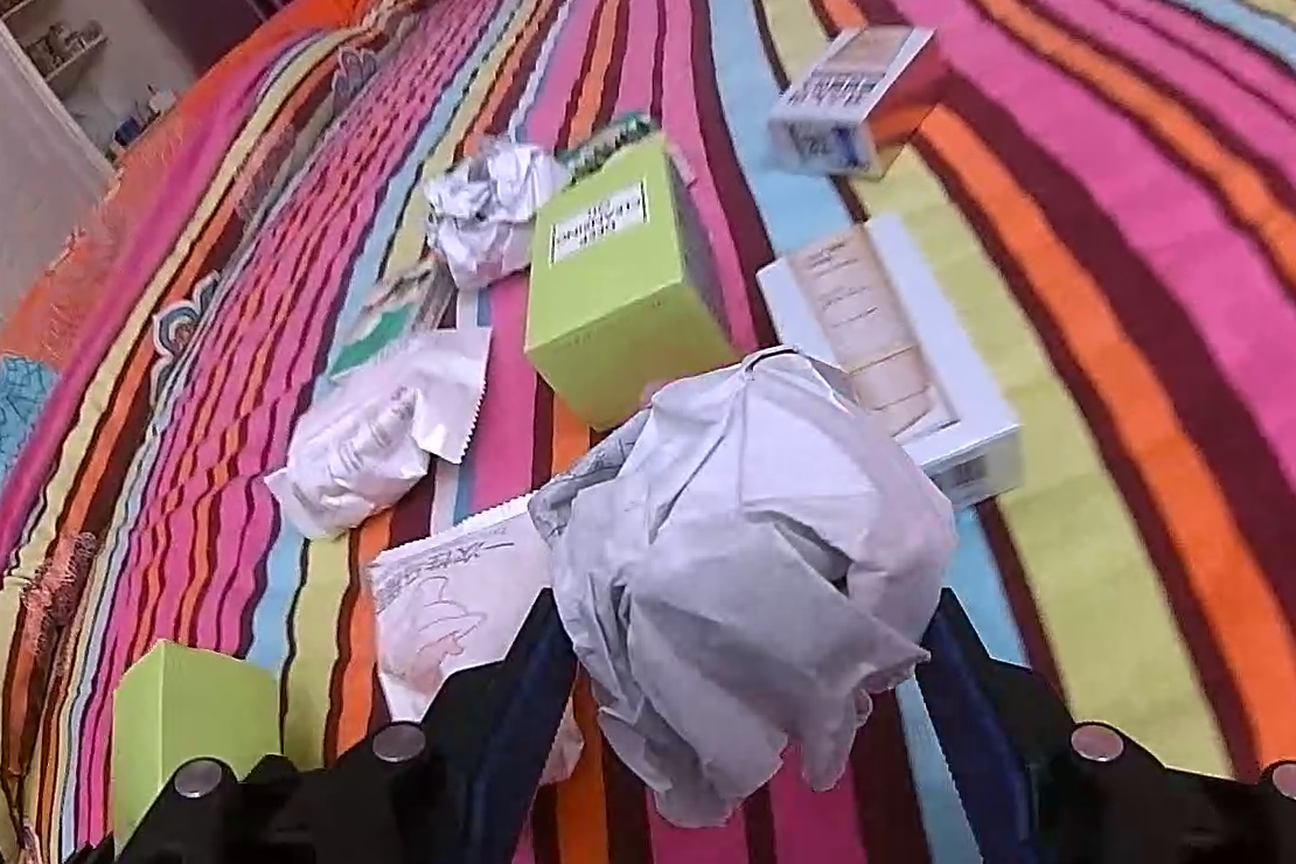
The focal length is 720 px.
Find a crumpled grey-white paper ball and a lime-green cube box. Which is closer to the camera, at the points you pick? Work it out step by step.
Crumpled grey-white paper ball: pixel (750, 552), depth ≈ 8.4 cm
Lime-green cube box: pixel (615, 290), depth ≈ 20.9 cm
Comparison: 8.4 < 20.9
Closer to the camera: crumpled grey-white paper ball
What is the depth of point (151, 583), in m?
0.33
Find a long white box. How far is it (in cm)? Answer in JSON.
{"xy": [913, 354], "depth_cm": 17.5}
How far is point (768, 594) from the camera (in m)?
0.08
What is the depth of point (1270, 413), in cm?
15.6
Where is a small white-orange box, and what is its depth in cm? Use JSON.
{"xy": [855, 103], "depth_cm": 25.7}
